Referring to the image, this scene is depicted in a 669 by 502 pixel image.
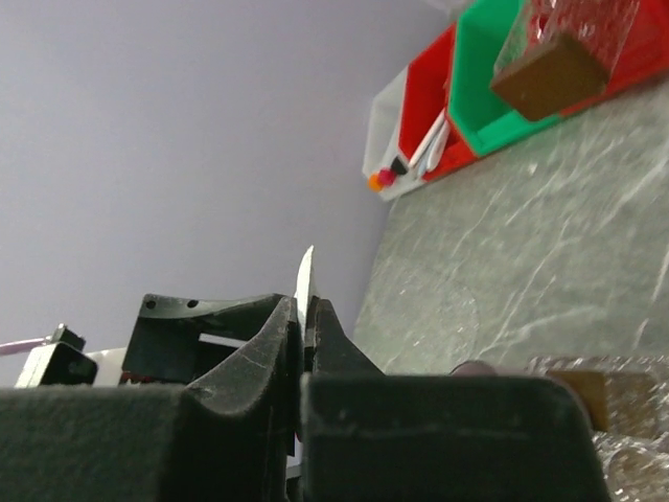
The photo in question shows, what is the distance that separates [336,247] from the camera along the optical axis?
0.83 meters

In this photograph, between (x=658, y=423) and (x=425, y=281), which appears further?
(x=425, y=281)

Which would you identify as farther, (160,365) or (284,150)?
(284,150)

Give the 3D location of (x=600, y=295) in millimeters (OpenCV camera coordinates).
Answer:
(236, 39, 403)

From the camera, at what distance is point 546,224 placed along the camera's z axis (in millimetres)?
478

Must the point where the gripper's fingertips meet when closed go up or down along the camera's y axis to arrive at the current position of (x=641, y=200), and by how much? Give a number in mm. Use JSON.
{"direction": "up", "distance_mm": 61}

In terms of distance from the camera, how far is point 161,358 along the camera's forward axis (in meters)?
0.33

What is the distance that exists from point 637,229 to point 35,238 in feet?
2.53

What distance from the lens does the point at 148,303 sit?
1.132ft

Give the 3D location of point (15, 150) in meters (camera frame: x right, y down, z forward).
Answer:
(-0.468, -0.148, 0.650)

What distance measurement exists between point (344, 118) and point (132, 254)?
425 mm

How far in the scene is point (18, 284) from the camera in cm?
68.4

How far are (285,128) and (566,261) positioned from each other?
0.50 metres

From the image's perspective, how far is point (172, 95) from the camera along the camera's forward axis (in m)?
0.70

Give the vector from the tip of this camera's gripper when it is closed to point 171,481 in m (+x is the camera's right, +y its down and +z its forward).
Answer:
(-0.003, -0.002, -0.118)

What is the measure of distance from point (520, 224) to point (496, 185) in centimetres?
7.2

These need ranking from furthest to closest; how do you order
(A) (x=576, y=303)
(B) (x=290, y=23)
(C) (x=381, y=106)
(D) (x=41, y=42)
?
(C) (x=381, y=106), (B) (x=290, y=23), (D) (x=41, y=42), (A) (x=576, y=303)

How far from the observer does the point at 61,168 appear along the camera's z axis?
2.208ft

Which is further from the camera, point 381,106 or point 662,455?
point 381,106

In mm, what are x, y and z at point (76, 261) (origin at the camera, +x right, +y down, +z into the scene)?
(-407, 17, 704)

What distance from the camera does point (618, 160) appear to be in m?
0.42

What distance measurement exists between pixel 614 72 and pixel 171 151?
59.8 centimetres

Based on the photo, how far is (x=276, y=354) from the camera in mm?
91

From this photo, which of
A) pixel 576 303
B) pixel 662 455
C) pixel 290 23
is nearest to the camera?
pixel 662 455

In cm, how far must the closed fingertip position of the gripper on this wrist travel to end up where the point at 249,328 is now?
19.8

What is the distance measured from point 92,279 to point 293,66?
0.48 meters

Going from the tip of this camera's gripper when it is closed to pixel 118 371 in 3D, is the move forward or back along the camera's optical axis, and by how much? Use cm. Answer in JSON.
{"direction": "forward", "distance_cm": 17.6}
